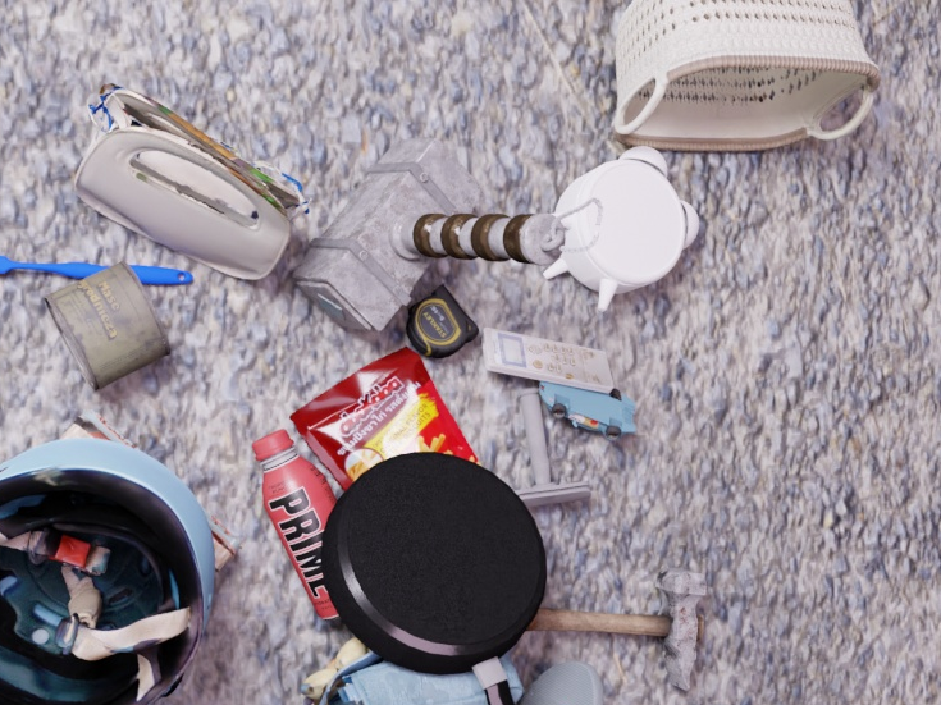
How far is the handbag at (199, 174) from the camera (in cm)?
97.7
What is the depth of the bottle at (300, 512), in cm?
107.5
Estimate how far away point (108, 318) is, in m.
0.969
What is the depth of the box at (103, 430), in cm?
103.8
